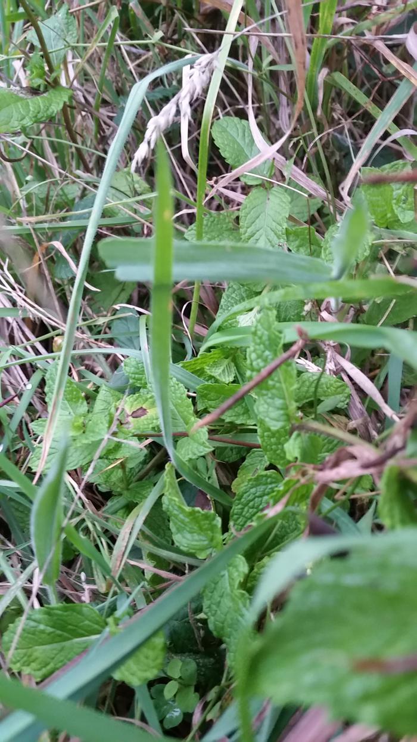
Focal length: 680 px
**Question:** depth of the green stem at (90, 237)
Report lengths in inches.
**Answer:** 11.0 inches.

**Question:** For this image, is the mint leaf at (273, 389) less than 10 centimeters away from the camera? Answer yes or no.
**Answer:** No.

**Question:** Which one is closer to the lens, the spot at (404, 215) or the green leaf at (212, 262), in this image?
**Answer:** The green leaf at (212, 262).

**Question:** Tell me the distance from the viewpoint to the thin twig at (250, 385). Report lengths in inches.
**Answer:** 8.8 inches.

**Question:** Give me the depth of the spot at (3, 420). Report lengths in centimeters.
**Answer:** 33.7 centimeters.

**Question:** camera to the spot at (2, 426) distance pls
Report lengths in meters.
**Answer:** 0.350 meters.

